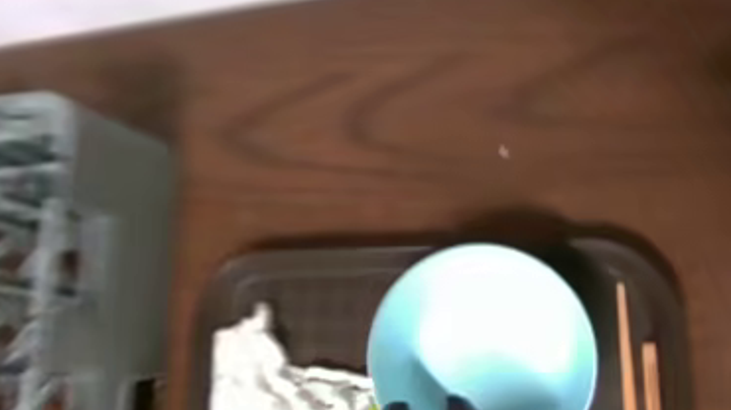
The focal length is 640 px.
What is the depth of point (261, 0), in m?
0.490
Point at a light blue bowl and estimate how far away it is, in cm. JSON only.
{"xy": [483, 334], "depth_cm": 38.3}
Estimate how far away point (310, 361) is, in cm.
40.9
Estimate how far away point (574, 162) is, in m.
0.397
